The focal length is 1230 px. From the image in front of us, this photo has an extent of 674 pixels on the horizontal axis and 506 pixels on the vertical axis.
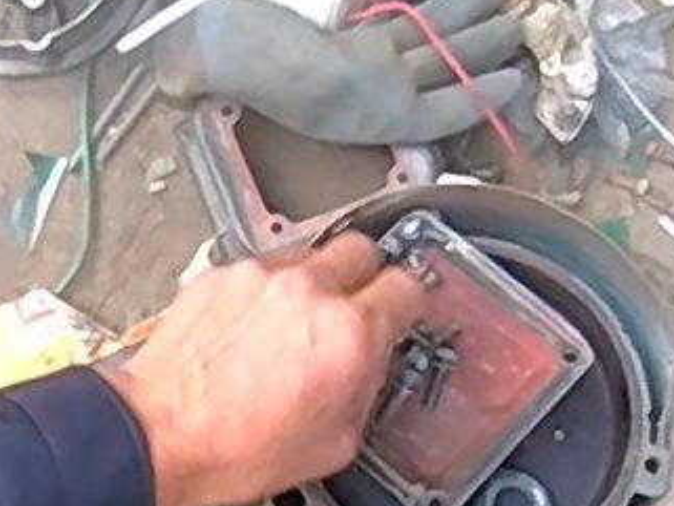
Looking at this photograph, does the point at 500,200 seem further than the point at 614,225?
No

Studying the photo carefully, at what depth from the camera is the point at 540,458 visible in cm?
58.1

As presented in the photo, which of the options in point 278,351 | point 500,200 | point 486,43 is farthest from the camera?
point 486,43

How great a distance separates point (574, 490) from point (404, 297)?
5.92 inches

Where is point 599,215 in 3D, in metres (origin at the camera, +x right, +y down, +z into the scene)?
(0.143, -0.021, 0.676)

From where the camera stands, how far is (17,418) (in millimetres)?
406

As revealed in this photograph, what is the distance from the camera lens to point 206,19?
600 mm

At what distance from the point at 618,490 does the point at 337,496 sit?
0.412 ft

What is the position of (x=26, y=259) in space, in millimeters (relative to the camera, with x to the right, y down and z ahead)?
(-166, 3, 650)

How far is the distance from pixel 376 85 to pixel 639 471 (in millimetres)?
220

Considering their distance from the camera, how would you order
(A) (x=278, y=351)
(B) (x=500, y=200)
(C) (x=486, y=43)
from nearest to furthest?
(A) (x=278, y=351), (B) (x=500, y=200), (C) (x=486, y=43)

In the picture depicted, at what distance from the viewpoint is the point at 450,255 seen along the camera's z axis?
0.584m

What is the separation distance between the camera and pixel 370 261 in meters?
0.502

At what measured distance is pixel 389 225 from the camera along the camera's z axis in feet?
1.921

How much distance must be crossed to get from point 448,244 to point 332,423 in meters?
0.147

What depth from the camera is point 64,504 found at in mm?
396

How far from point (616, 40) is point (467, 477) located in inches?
11.11

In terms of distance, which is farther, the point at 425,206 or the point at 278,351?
the point at 425,206

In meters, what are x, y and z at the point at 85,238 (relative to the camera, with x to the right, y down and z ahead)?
(-0.136, -0.008, 0.655)

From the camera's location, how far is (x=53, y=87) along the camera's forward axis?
679mm

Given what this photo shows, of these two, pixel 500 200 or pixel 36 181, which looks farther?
pixel 36 181

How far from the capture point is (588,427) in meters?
0.581

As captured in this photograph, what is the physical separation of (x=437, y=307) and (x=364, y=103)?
107 millimetres
